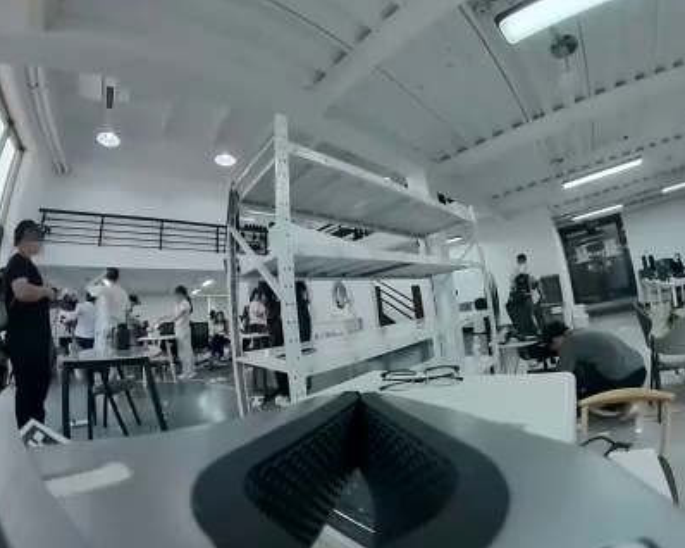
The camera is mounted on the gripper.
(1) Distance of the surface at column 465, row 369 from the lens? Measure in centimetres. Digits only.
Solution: 179.1
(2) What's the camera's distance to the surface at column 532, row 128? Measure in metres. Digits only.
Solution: 2.204
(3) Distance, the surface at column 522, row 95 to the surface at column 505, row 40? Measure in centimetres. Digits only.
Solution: 75.8
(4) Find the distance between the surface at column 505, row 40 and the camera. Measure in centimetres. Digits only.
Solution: 128.4
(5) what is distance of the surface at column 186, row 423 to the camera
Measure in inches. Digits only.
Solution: 87.1
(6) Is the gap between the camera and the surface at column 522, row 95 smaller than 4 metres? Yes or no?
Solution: yes
